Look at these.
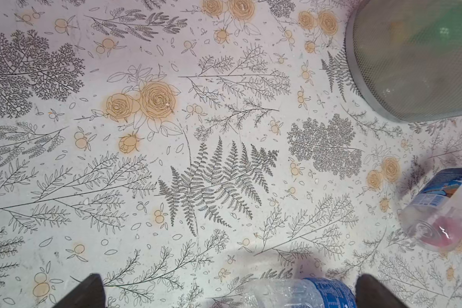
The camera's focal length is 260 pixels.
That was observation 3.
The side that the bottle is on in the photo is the right.
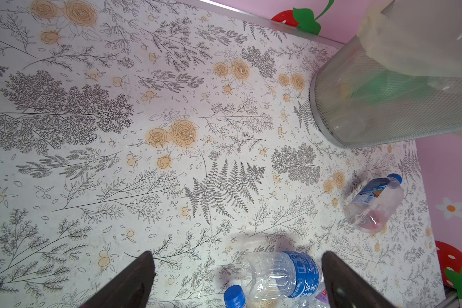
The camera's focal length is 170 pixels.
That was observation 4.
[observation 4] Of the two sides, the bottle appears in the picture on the right.
